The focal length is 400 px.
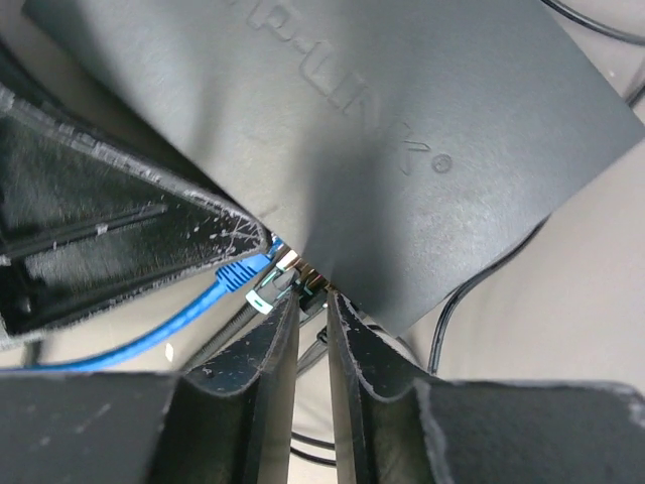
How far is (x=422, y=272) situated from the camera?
0.428 feet

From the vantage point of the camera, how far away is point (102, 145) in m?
0.11

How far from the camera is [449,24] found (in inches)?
4.30

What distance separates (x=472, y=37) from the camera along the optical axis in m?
0.11

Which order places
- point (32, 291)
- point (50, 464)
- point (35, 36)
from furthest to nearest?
point (35, 36) > point (32, 291) > point (50, 464)

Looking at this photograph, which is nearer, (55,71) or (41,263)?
(41,263)

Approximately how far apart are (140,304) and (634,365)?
0.22 metres

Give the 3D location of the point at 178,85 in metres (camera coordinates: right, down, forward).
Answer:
(-0.045, -0.051, 0.124)

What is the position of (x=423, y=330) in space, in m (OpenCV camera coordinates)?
(0.043, 0.036, 0.169)

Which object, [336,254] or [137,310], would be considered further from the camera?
[137,310]

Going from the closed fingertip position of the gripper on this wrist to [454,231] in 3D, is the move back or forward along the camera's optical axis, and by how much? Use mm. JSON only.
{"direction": "back", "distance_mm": 24}

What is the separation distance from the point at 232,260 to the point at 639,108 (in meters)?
0.15

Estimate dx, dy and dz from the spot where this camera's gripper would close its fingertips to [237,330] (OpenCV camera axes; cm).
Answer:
(-3.5, 1.8, 2.8)

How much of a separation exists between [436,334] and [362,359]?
0.10 metres

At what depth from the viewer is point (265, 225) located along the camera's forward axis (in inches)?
5.32

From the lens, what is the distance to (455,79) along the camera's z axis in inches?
4.47

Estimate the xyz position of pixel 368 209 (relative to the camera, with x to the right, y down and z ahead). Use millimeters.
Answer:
(15, -12, 129)

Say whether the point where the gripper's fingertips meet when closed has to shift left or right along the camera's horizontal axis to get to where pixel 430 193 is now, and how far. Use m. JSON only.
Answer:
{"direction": "right", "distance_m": 0.038}

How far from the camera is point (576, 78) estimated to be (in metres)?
0.11

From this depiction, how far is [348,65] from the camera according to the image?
0.12 metres

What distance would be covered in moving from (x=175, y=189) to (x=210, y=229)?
1.7 cm

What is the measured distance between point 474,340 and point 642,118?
10.1cm

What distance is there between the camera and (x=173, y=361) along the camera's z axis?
0.19 m

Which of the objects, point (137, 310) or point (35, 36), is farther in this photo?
point (137, 310)

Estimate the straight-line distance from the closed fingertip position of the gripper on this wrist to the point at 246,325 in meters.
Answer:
0.04

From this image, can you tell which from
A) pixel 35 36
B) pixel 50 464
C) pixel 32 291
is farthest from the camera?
pixel 35 36

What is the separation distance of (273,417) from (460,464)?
3.9 cm
